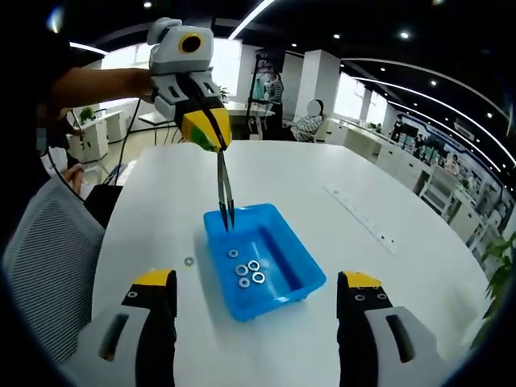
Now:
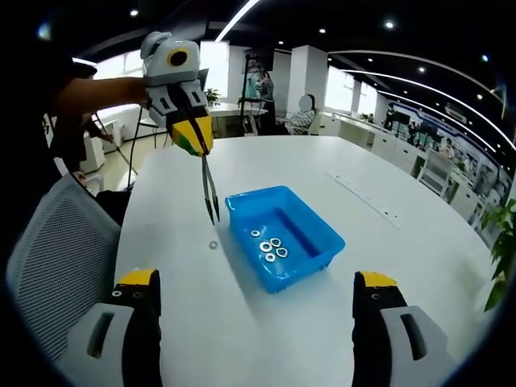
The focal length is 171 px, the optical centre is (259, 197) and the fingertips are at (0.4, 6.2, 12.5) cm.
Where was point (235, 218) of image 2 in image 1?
[213, 235]
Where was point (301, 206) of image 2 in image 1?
[286, 230]
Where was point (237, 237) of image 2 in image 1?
[213, 256]
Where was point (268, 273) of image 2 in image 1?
[237, 301]
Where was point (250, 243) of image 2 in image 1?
[225, 264]
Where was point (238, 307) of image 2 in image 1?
[204, 333]
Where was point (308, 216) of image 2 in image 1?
[291, 242]
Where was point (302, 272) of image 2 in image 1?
[276, 304]
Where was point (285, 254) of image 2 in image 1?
[262, 280]
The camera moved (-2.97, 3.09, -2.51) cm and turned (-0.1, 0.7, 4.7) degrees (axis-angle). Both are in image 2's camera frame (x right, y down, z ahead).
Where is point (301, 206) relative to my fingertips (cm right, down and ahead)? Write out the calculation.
Match in image 1: (286, 230)
Lens distortion: small
Without the rotation = (286, 230) rotated by (0.1, -0.7, -4.7) degrees = (286, 227)
Parallax in y = 227 - 206 = 21 px
Pixels from centre = 227 - 197 = 30 px
Depth = (focal length × move down - pixels from centre × move ahead) / parallax = (171 × 3.09 - 30 × (-2.51)) / 21 = (528.39 - (-75.3)) / 21 = 603.69 / 21 = 28.7 cm
Right of the camera ≈ 7.3 cm
Down from the camera ≈ 1.6 cm
Offset = (right, down, depth) - fingertips = (7.3, 1.6, 28.7) - (0.4, 6.2, 12.5) = (6.9, -4.6, 16.2) cm
Would closing now pinch that exact spot? no
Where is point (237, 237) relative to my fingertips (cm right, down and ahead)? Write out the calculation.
Match in image 1: (213, 256)
Lens distortion: too large to triangulate
Estimated depth ≈ 26.9 cm
Right of the camera ≈ -3.5 cm
Down from the camera ≈ 6.5 cm
Offset = (right, down, depth) - fingertips = (-3.5, 6.5, 26.9) - (0.4, 6.2, 12.5) = (-3.9, 0.3, 14.4) cm
Would closing now pinch that exact spot? no
